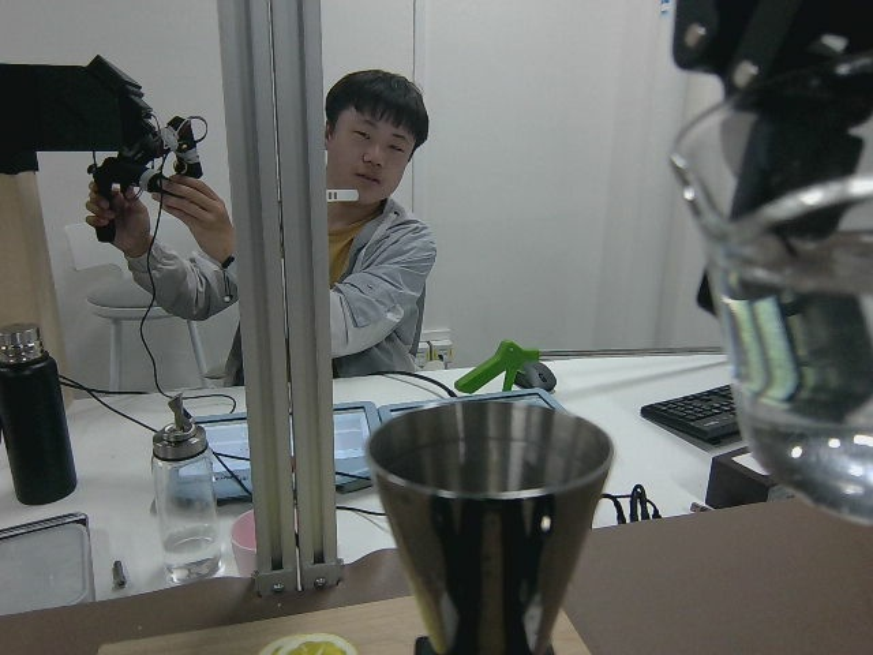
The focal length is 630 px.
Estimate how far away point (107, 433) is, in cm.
100.4
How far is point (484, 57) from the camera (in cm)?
234.4
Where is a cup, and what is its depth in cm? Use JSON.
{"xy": [774, 167], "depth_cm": 18.2}
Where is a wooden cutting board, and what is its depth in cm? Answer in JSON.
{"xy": [386, 627], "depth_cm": 45.8}
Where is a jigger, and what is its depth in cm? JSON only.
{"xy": [495, 538], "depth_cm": 12.7}
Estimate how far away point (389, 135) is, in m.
1.130
